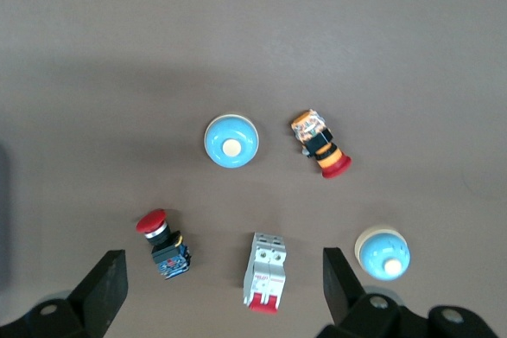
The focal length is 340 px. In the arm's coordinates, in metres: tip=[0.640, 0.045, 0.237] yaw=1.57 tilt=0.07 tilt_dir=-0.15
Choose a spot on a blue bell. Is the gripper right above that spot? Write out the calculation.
Blue bell: pixel (231, 139)
Spot straight below the gripper: (236, 153)
Error right in the picture ≈ -0.005 m
Error up in the picture ≈ 0.015 m
Picture right, in the arm's axes = (cos(yaw), sin(yaw)) = (cos(1.57), sin(1.57)) = (0.001, 1.000)
Picture up, in the arm's axes = (-sin(yaw), cos(yaw)) = (-1.000, 0.001)
Move = error right * picture right + error up * picture up = -0.005 * (0.001, 1.000) + 0.015 * (-1.000, 0.001) = (-0.015, -0.005) m
Goal = tip + move = (0.640, 0.045) + (-0.015, -0.005) = (0.625, 0.040) m
Length of the move = sqrt((-0.015)^2 + (-0.005)^2) = 0.016 m
Lined up (within 0.02 m)? 0.016 < 0.02, so yes
